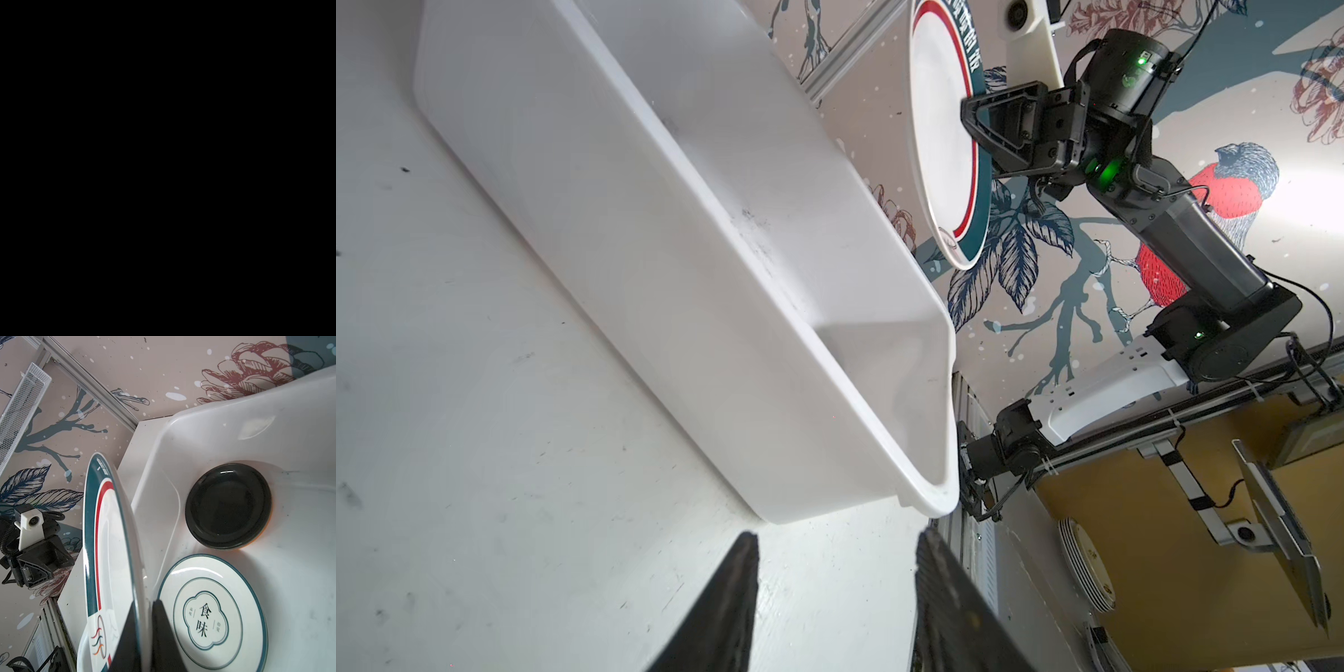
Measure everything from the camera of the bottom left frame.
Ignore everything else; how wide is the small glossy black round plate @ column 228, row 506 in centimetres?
roughly 14.6 cm
